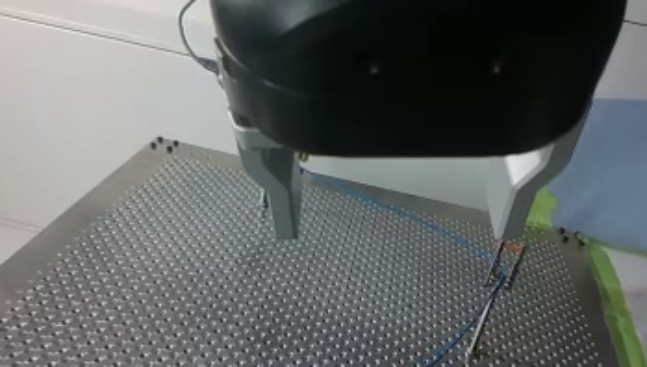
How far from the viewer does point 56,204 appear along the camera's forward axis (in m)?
1.746

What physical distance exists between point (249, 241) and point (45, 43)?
999mm

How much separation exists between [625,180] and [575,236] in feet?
1.000

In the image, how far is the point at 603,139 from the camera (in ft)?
4.247

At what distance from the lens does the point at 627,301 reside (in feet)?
2.803

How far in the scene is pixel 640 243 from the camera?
110.9 centimetres

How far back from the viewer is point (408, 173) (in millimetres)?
1486

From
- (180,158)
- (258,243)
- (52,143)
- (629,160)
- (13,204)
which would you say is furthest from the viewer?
(13,204)

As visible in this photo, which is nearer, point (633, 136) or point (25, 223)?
point (633, 136)

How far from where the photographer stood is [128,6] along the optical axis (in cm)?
163.3

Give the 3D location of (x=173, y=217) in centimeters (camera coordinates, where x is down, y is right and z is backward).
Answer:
(5.2, -22.4, -85.6)

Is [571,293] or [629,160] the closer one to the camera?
[571,293]

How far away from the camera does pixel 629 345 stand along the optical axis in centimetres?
75.6

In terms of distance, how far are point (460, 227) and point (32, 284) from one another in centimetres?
65.3

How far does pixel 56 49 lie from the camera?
1.501m

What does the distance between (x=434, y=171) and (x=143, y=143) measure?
79.9 centimetres

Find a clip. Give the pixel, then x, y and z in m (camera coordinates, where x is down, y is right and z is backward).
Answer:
(495, 277), at (0.111, 0.205, -0.656)

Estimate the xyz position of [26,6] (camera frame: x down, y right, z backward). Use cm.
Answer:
(-45.6, -76.4, -152.0)

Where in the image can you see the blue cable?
[399, 210]
